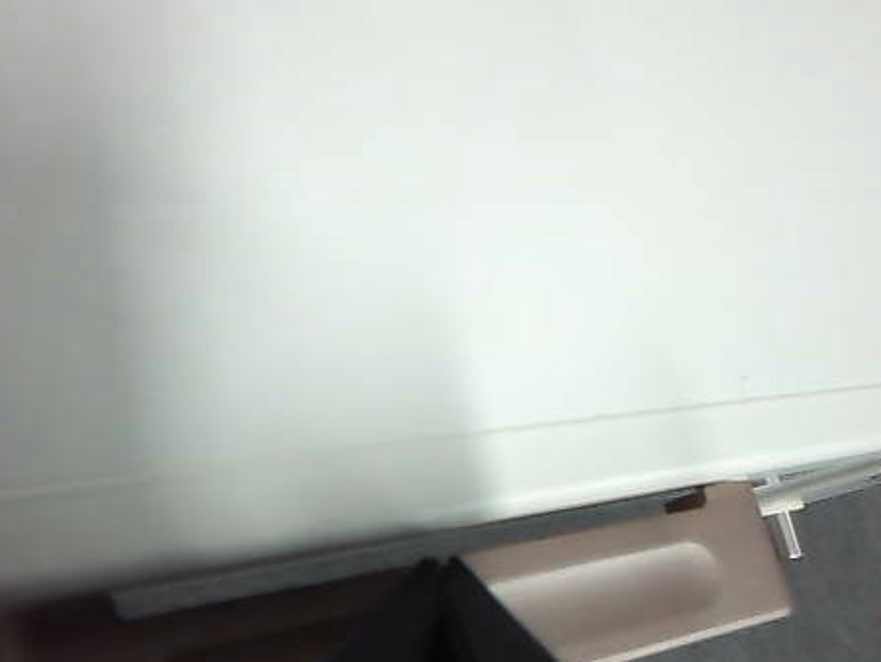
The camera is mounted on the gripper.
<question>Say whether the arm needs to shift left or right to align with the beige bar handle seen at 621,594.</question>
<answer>Right</answer>
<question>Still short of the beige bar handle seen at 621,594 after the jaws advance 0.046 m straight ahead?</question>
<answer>No</answer>
